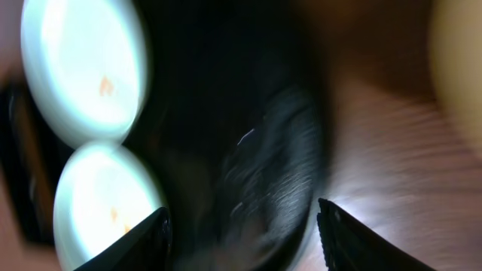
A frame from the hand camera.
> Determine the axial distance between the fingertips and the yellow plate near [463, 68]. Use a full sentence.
The gripper's remaining advance to be level with the yellow plate near [463, 68] is 6.3 cm.
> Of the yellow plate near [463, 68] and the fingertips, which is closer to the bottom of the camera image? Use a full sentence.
The fingertips are closer to the bottom edge than the yellow plate near [463, 68].
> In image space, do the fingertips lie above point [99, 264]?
Yes.
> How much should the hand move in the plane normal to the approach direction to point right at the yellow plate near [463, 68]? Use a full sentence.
To line the gripper up with the yellow plate near [463, 68] in its own frame, it should move 12.1 cm right and 4.9 cm up.
